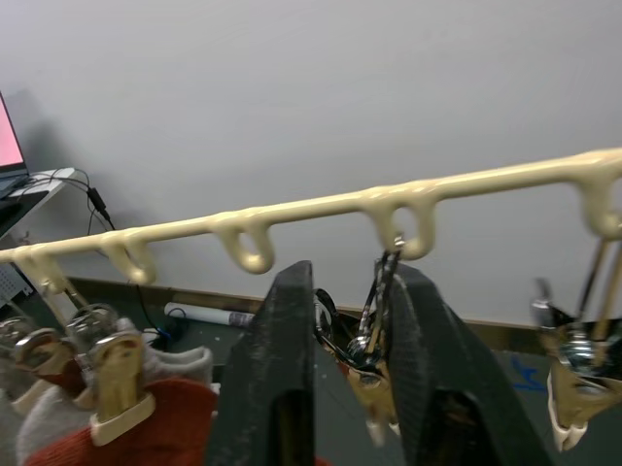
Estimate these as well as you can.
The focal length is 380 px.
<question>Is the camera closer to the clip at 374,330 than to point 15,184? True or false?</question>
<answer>true</answer>
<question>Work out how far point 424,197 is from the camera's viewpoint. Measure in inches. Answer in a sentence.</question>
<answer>The depth of point 424,197 is 3.9 inches.</answer>
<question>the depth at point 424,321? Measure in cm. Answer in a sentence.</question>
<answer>The distance from the camera to point 424,321 is 7.2 centimeters.</answer>
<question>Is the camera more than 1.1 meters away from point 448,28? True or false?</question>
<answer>false</answer>
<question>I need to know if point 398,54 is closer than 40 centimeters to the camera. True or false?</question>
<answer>false</answer>
